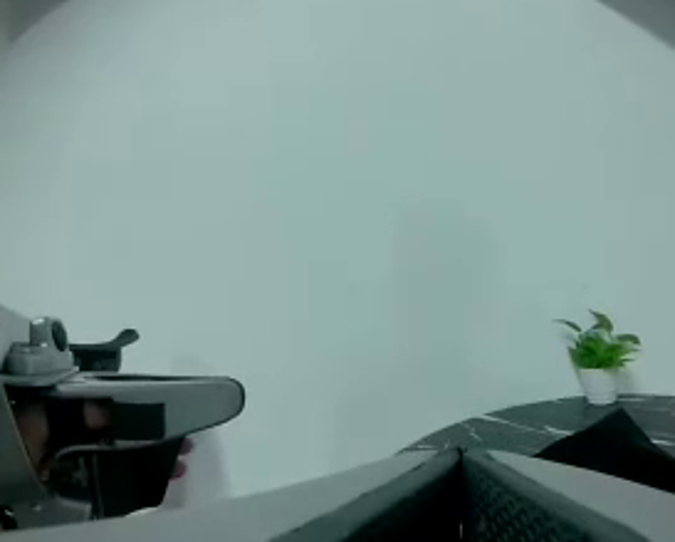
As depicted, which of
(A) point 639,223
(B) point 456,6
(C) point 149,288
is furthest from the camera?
(C) point 149,288

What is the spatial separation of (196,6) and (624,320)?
172.0 cm

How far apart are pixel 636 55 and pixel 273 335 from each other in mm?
1319

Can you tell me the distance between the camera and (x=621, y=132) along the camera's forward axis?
76.3 centimetres

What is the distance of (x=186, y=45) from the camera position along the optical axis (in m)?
1.22

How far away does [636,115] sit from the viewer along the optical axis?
2.452 ft

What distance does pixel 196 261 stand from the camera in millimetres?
1154

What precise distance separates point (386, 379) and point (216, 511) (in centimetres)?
93.3

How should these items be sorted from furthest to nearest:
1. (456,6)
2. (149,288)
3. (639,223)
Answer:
(149,288) → (456,6) → (639,223)

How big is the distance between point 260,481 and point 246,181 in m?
0.88

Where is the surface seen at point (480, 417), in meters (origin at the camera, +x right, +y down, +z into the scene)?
(0.338, 0.368, 0.838)

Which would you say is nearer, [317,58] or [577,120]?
[577,120]

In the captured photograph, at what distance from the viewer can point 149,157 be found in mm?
1237

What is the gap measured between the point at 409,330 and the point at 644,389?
662 millimetres

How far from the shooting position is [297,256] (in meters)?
1.05

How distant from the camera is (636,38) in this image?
0.74m

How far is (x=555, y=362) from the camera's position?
0.82 metres

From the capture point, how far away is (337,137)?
1.02 metres

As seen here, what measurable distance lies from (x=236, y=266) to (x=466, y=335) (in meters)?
0.67

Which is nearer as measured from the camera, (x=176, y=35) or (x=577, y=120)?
(x=577, y=120)

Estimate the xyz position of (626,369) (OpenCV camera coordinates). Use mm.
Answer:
(728, 267, 748)

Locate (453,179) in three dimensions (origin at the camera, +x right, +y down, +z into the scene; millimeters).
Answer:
(289, -240, 913)

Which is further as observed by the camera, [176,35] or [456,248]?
[176,35]
